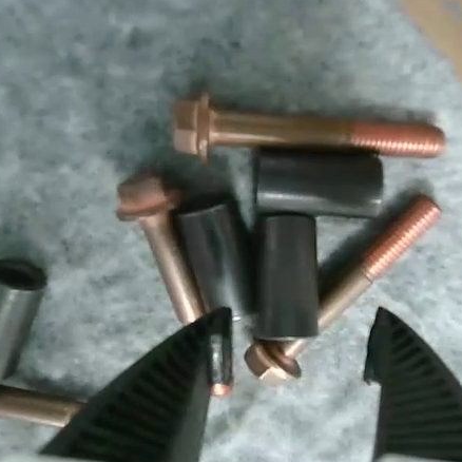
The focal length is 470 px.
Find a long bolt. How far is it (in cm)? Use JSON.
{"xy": [304, 128], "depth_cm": 12.8}
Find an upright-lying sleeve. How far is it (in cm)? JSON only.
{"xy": [286, 274], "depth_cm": 13.0}
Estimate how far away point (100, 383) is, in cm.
15.9
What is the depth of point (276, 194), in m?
0.128
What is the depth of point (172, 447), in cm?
8.3
